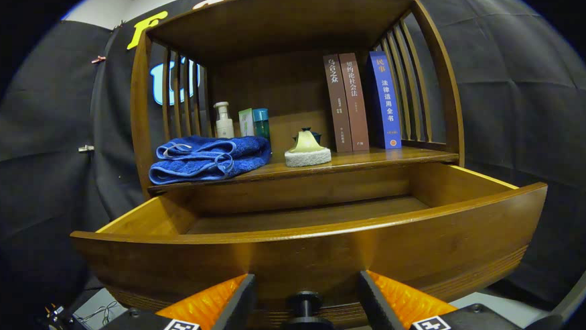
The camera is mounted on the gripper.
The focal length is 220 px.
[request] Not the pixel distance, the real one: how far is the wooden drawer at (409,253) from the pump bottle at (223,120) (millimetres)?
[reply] 523 mm
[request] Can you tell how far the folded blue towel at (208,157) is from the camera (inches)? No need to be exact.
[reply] 12 in
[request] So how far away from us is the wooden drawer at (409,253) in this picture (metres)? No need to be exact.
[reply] 0.12 m
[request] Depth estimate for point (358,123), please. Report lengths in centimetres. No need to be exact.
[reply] 46 cm
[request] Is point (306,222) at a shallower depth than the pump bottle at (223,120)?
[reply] Yes
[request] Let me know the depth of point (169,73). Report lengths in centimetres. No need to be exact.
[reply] 38 cm
